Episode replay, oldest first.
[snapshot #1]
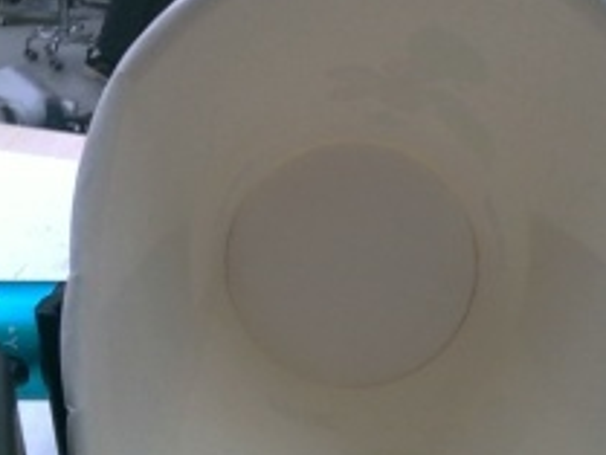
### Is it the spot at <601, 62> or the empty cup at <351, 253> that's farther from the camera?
The empty cup at <351, 253>.

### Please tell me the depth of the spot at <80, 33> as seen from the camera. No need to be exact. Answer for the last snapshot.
Around 3618 millimetres.

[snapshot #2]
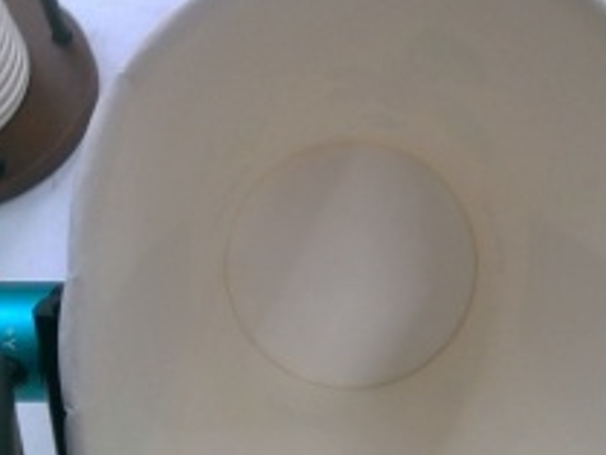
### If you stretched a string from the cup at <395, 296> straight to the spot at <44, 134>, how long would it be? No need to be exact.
169 millimetres or so.

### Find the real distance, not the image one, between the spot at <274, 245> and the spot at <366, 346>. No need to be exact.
It comes to 26 millimetres.

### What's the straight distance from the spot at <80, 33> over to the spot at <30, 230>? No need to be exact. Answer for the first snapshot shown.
Roughly 3566 millimetres in a straight line.

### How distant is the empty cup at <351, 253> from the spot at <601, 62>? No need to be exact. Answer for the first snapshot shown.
Roughly 50 millimetres in a straight line.

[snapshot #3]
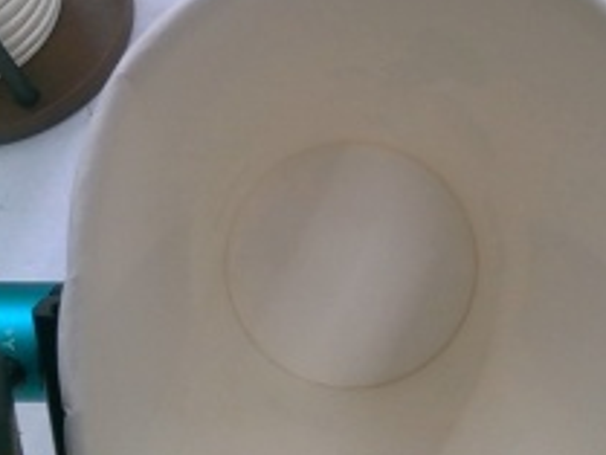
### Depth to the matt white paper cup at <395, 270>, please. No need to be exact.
134 millimetres, roughly.

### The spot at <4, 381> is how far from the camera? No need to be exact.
The camera is 66 millimetres from the spot at <4, 381>.

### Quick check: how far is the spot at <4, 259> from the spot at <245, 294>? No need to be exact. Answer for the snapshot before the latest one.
Around 141 millimetres, point to point.

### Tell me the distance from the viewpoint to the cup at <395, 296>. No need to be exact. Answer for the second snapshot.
119 millimetres from the camera.

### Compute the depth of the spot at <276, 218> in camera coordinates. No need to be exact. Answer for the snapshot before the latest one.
The depth is 120 millimetres.

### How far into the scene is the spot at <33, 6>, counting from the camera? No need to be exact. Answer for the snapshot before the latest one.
Roughly 260 millimetres.

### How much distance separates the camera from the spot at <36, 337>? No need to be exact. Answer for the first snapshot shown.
Somewhere near 79 millimetres.

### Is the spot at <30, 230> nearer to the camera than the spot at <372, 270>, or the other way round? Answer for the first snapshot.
Pretty sure it's the spot at <372, 270>.

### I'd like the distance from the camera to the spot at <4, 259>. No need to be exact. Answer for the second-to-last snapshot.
The camera is 223 millimetres from the spot at <4, 259>.

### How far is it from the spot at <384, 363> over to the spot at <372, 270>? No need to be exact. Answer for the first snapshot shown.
17 millimetres or so.

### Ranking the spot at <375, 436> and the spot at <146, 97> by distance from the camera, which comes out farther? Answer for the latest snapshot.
The spot at <375, 436>, I'd say.

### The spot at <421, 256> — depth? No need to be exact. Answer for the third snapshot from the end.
It's roughly 108 millimetres from the lens.

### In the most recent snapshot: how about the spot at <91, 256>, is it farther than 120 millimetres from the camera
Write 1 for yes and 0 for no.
0

